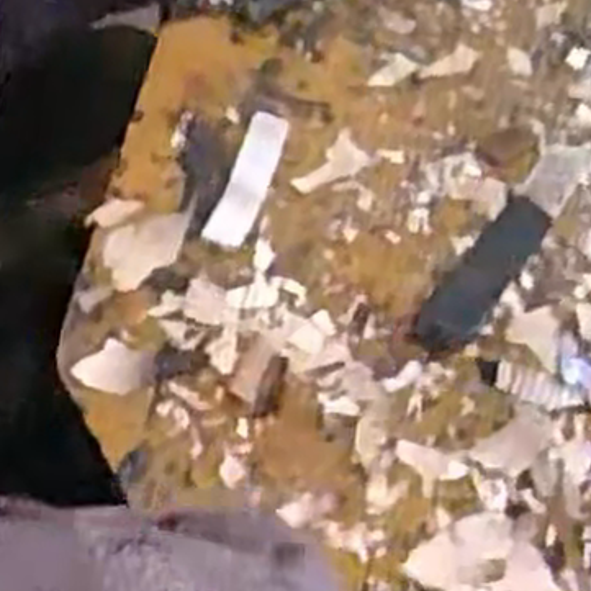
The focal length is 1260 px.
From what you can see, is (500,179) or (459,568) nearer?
(459,568)

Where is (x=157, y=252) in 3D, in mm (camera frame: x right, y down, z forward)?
(-53, -16, 483)

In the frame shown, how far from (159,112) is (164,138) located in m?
0.01

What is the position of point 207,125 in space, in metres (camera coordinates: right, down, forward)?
(-0.035, -0.068, 0.508)

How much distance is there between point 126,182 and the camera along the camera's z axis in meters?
0.49

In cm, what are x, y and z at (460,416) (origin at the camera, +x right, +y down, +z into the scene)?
(6.1, 4.5, 46.4)

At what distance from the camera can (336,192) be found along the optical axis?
0.50 meters

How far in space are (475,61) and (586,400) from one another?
0.15 meters

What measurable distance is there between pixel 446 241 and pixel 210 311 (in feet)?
0.32

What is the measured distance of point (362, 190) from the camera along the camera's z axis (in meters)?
0.50

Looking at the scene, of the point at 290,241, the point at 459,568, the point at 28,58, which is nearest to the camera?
the point at 459,568

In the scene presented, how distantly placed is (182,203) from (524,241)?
13.3cm

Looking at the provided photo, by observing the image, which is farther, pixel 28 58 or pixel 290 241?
pixel 28 58

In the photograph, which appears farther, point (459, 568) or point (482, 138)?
point (482, 138)

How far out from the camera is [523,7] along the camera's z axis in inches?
21.38

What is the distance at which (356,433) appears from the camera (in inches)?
18.06

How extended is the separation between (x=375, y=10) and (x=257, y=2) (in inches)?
1.94

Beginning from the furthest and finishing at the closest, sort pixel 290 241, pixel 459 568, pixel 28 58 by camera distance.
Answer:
pixel 28 58
pixel 290 241
pixel 459 568

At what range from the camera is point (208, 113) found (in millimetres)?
509

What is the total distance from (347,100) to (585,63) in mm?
101

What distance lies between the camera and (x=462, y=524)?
0.45 m

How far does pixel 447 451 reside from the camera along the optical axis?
0.46 meters

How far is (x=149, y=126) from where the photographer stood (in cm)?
50.6
